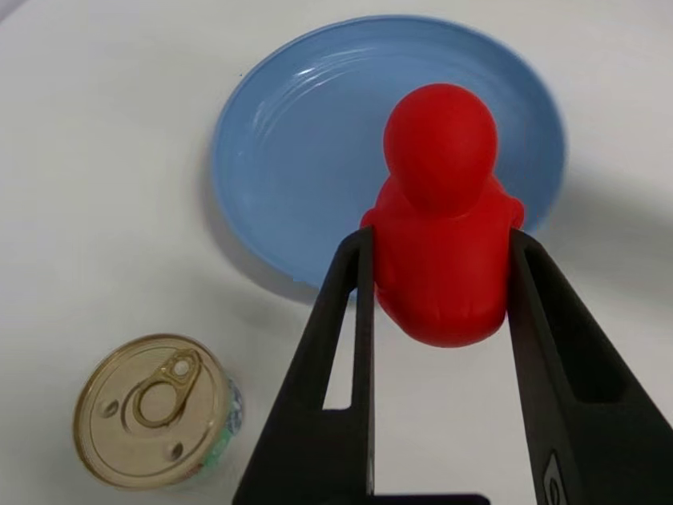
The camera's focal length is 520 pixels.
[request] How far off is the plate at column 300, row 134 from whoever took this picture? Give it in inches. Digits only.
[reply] 13.0
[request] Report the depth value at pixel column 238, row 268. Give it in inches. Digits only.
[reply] 11.7
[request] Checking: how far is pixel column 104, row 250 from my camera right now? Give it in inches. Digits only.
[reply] 12.6
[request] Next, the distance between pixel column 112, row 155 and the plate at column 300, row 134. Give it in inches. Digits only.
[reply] 4.8
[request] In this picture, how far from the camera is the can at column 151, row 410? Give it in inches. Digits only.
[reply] 9.1
